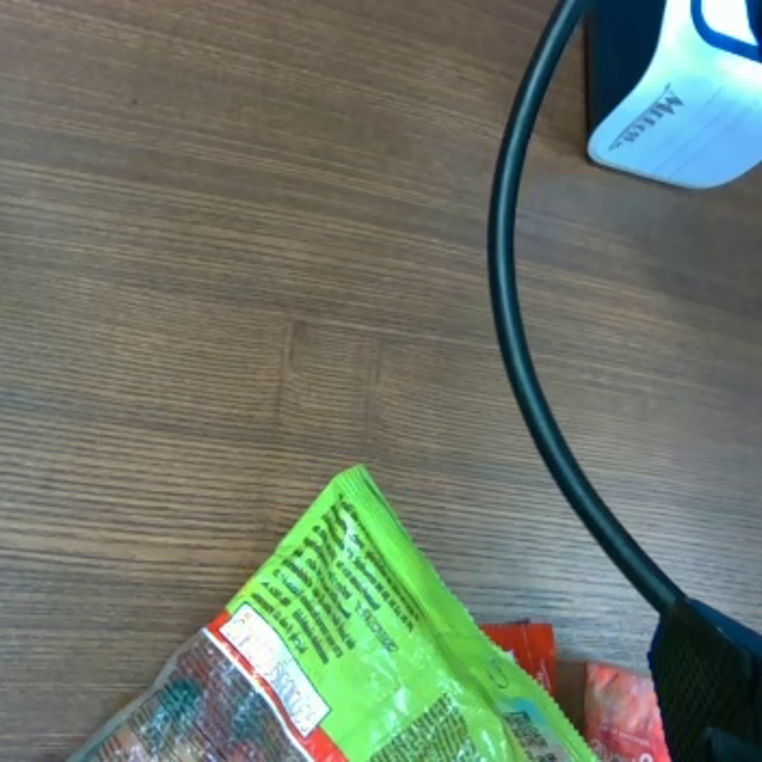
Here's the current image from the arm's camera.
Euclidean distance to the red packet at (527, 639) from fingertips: 205 mm
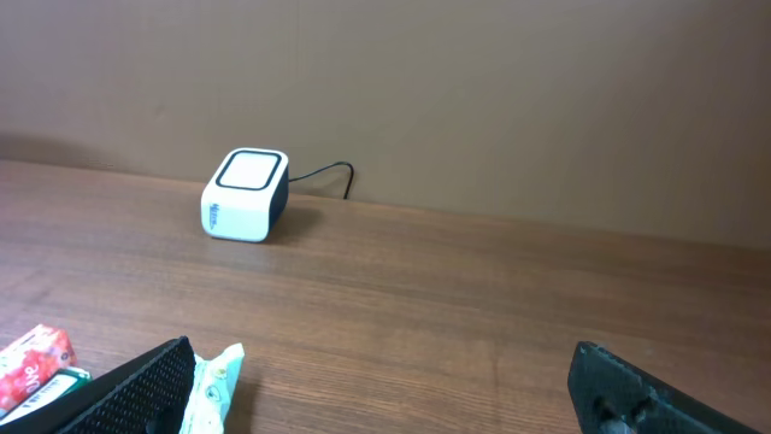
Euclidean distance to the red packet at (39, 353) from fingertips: 284 mm
